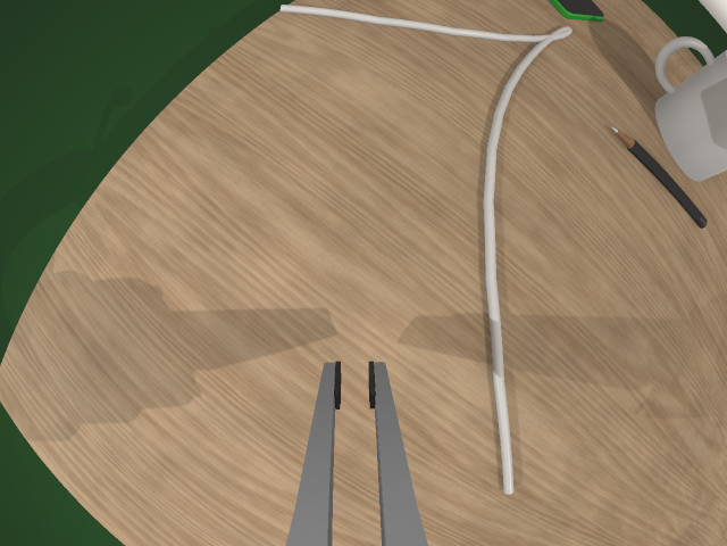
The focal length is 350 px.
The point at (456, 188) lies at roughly 183 mm from the camera.
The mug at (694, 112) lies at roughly 170 mm from the camera.
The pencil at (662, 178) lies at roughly 197 mm from the camera.
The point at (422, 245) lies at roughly 177 mm from the camera.
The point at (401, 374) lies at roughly 168 mm from the camera.
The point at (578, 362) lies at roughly 177 mm from the camera.
